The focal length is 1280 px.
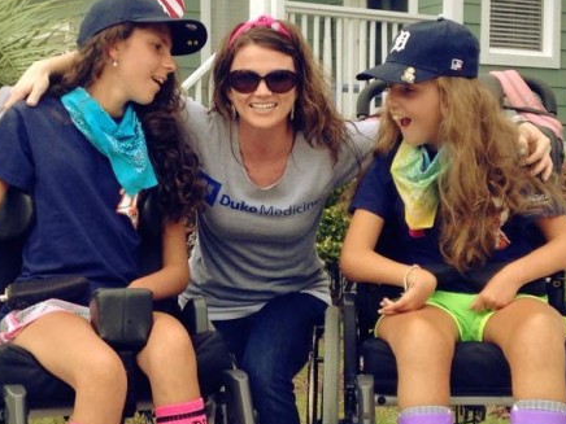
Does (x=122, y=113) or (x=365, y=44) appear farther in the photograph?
(x=365, y=44)

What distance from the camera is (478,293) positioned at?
3630mm

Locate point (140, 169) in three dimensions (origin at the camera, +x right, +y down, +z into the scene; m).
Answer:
(-0.39, -0.12, 3.49)

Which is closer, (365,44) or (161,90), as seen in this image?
(161,90)

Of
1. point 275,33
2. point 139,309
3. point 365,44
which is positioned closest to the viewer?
point 139,309

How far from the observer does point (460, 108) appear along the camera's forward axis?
11.9ft

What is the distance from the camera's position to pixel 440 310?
3534mm

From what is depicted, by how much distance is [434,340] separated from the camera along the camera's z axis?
3.33 metres

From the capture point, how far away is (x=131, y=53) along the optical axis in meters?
3.59

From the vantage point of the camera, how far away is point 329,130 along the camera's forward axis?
12.8 feet

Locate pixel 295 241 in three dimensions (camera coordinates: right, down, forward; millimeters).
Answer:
(38, 93, 3966)

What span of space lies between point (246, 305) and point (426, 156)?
740mm

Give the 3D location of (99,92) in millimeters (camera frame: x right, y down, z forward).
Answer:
(-518, -336, 3610)

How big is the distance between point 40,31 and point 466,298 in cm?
392

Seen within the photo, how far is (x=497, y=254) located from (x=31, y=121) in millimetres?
1381

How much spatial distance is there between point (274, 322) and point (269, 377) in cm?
19

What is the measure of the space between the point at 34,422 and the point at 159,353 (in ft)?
9.75

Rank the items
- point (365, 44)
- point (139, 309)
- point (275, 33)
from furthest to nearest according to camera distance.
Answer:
point (365, 44) > point (275, 33) > point (139, 309)

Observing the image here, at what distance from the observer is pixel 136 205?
11.6 feet

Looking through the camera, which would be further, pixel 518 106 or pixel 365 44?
pixel 365 44

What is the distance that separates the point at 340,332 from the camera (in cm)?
391

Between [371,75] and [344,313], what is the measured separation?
2.25 ft

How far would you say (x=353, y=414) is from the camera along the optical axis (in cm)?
359
